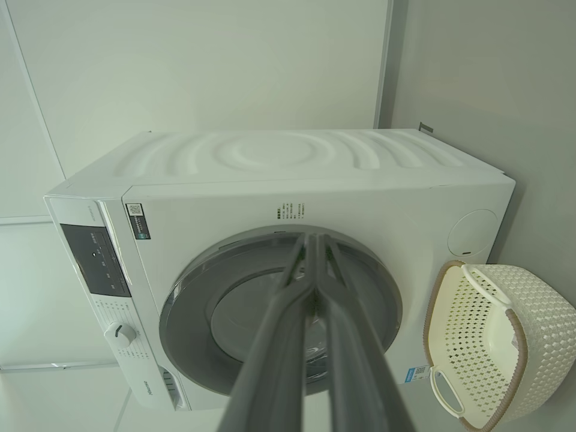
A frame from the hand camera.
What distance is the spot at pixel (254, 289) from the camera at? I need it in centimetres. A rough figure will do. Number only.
53
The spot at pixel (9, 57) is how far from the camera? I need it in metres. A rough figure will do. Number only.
0.82
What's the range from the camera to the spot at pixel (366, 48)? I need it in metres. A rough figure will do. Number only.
0.90
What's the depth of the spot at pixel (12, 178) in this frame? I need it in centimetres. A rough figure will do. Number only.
96
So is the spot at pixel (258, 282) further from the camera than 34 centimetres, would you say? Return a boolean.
True
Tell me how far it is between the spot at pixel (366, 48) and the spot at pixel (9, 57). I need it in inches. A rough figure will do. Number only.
41
